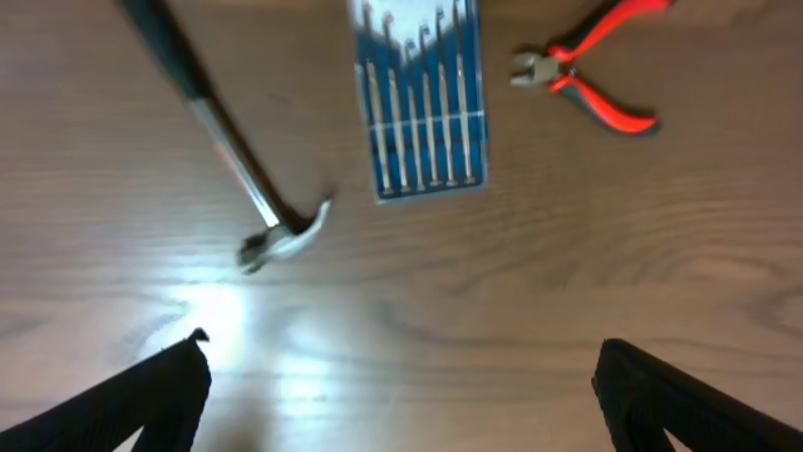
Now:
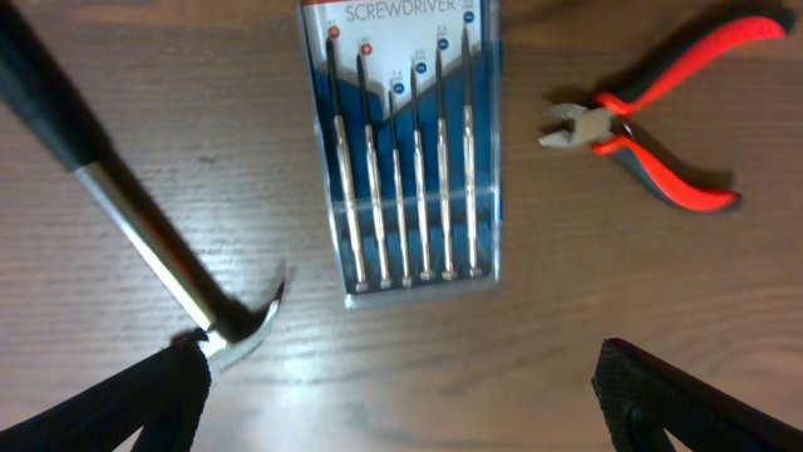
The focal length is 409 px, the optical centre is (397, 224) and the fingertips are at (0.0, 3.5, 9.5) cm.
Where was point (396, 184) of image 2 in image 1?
[411, 112]
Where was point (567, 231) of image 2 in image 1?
[536, 153]
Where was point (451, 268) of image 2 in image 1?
[452, 178]
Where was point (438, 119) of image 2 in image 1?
[439, 65]
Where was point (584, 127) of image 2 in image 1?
[540, 70]
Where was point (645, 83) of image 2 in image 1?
[581, 37]
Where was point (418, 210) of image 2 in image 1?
[427, 131]
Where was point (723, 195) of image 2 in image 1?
[645, 119]
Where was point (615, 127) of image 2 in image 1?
[563, 69]
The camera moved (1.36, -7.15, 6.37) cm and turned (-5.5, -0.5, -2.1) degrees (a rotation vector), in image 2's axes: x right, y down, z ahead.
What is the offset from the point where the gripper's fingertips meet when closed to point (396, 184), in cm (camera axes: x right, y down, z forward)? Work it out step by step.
In image 1: (411, 112)
Lens distortion: small
Corrected for the turn = (411, 112) rotated by (5.5, 0.5, 2.1) degrees = (420, 69)
Disparity in y = 69 - 184 = -115 px
Pixels from centre = 69 - 224 = -155 px
Depth = (focal length * move down - pixels from centre * move ahead) / disparity = (409 * (-7.15) - (-155) * 6.37) / (-115) = (-2924.35 - (-987.35)) / (-115) = -1937 / (-115) = 16.8 cm
Right of the camera = (x - centre x) * depth / focal length = (396 - 397) * 16.8 / 409 = 0.0 cm
Down from the camera = (y - centre y) * depth / focal length = (184 - 224) * 16.8 / 409 = -1.6 cm
From the fingertips = (right, down, depth) - fingertips = (0.0, -1.6, 16.8) - (0.0, 3.5, 9.5) = (0.0, -5.1, 7.3) cm
If I closed now, would that point be between the fingertips? no
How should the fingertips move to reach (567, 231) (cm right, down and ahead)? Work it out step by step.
In image 1: (536, 153)
Lens distortion: small
Corrected for the turn = (536, 153) rotated by (5.5, 0.5, 2.1) degrees = (546, 117)
Disparity in y = 117 - 231 = -114 px
Pixels from centre = 117 - 224 = -107 px
Depth = (focal length * move down - pixels from centre * move ahead) / disparity = (409 * (-7.15) - (-107) * 6.37) / (-114) = (-2924.35 - (-681.59)) / (-114) = -2242.76 / (-114) = 19.7 cm
Right of the camera = (x - centre x) * depth / focal length = (567 - 397) * 19.7 / 409 = 8.2 cm
Down from the camera = (y - centre y) * depth / focal length = (231 - 224) * 19.7 / 409 = 0.3 cm
From the fingertips = (right, down, depth) - fingertips = (8.2, 0.3, 19.7) - (0.0, 3.5, 9.5) = (8.2, -3.2, 10.2) cm
If I closed now, would that point be between the fingertips? no
